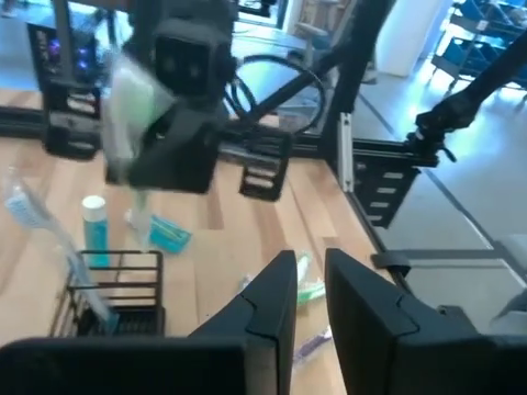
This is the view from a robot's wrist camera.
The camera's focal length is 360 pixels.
Operator: In the camera's view, shifting the gripper which way, right or left, would narrow the sideways gap to the wrapped toothbrush at [37, 214]?
Robot: Left.
Operator: Considering only the teal-and-white tube at [92, 224] and the wrapped toothbrush at [37, 214], is the wrapped toothbrush at [37, 214] in the foreground or the background?
Robot: The foreground.
Operator: If a point cloud filter discards everything beyond a cutoff distance, which of the teal-and-white tube at [92, 224] or the wrapped toothbrush at [37, 214] could survive while the other is cut?
Robot: The wrapped toothbrush.
Operator: If the teal-and-white tube at [92, 224] is the target, which direction of camera turn would worsen the aim, right or left?
Robot: Right.
